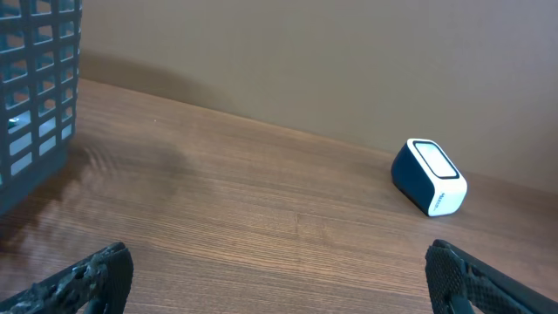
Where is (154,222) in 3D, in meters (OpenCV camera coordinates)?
(-0.139, 0.072, 0.314)

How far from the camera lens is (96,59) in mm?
563

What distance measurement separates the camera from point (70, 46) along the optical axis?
280 mm

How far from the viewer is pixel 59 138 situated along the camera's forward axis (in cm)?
31.6

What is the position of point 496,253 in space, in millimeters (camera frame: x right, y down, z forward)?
(338, 148, 436)

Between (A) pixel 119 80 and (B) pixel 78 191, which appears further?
(A) pixel 119 80

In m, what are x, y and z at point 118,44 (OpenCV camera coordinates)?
(-0.315, -0.223, 0.547)

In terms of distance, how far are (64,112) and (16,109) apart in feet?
0.26

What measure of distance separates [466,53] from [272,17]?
388mm

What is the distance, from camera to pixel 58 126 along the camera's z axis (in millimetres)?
305

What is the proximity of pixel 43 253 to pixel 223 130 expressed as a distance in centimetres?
34.1

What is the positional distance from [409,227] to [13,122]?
19.38 inches

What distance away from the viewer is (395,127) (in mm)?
639

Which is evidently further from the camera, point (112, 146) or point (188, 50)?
point (188, 50)

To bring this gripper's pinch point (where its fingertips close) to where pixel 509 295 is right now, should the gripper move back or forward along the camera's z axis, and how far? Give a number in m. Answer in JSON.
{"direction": "back", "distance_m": 0.031}

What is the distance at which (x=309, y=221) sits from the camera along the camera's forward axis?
1.260 ft

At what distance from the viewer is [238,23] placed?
528 millimetres

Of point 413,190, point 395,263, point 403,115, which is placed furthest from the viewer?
point 403,115

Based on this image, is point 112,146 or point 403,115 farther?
point 403,115

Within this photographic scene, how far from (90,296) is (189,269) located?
0.23 metres

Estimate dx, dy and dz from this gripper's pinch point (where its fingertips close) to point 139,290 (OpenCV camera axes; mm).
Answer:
(-122, 83, 152)

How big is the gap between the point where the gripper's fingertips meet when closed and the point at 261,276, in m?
0.22

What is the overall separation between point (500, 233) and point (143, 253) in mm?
565

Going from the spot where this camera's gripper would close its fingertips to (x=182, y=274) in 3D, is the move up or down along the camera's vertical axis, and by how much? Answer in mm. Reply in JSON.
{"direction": "down", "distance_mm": 78}

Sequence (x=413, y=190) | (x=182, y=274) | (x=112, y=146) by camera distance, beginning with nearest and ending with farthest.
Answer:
(x=182, y=274), (x=112, y=146), (x=413, y=190)

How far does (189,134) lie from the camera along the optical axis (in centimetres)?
49.9

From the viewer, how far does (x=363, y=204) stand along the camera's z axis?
1.495 ft
